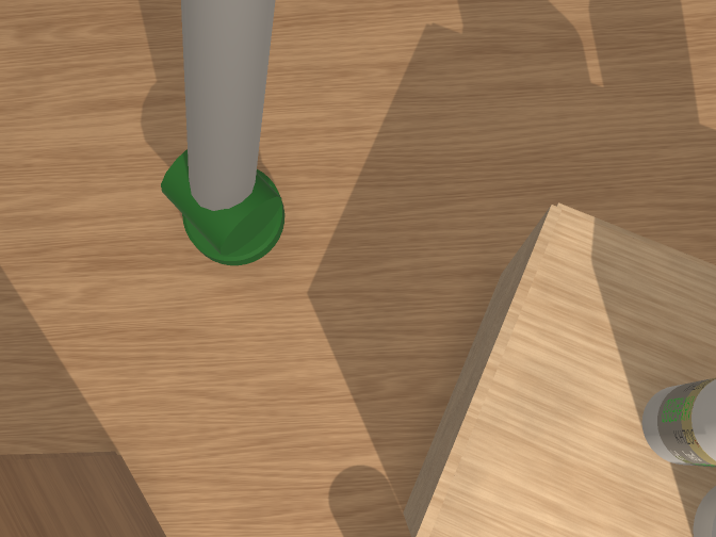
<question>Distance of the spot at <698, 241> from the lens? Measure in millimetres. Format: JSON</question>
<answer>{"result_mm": 1063}</answer>
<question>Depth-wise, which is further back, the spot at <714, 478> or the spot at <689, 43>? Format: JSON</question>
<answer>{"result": "spot at <689, 43>"}</answer>
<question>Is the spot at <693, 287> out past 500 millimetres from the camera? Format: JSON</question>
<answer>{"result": true}</answer>
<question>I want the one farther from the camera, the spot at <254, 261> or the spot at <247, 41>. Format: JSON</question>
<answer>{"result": "spot at <254, 261>"}</answer>
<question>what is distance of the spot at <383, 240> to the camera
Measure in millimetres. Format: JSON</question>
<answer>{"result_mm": 1072}</answer>
